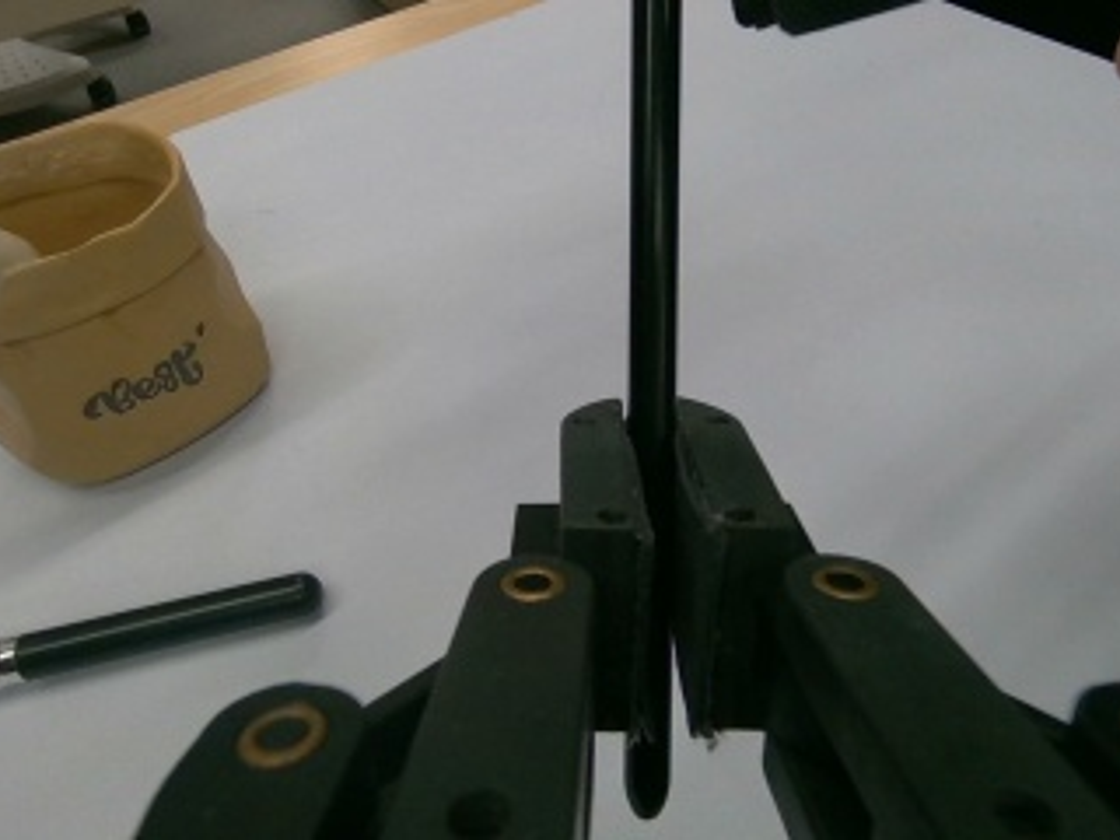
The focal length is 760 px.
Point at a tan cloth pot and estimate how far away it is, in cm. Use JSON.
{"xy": [110, 351], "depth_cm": 20.3}
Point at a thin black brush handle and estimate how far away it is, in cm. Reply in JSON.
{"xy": [64, 649], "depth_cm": 19.0}
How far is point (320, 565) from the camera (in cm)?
21.4
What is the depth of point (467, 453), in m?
0.237
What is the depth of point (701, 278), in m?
0.285
